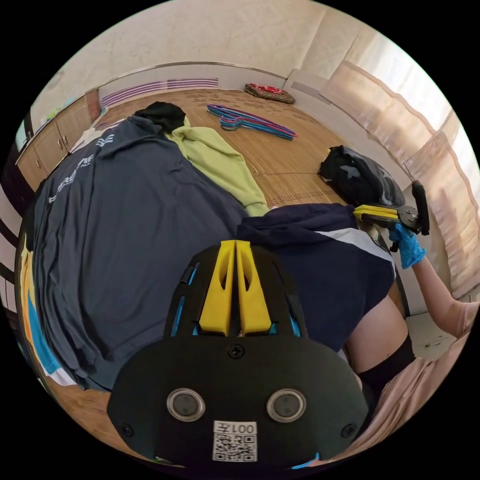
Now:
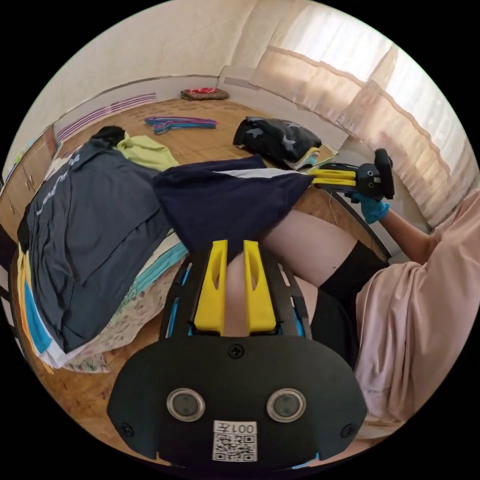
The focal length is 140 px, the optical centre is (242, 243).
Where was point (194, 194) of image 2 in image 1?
[294, 270]
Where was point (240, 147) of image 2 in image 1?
[325, 181]
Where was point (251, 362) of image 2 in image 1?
on the gripper
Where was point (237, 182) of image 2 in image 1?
[339, 255]
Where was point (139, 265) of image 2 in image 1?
hidden
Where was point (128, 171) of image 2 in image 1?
[188, 183]
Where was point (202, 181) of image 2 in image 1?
[305, 248]
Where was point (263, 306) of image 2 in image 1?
moved
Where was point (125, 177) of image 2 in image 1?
[182, 197]
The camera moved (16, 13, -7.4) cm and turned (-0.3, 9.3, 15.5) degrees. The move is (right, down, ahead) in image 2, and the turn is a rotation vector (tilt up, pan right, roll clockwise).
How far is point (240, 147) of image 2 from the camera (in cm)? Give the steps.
Match in image 1: (325, 181)
Lens distortion: too large to triangulate
Depth ≈ 51.8 cm
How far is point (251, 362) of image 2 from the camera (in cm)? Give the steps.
Match in image 1: it moves with the camera, so can't triangulate
Depth ≈ 4.2 cm
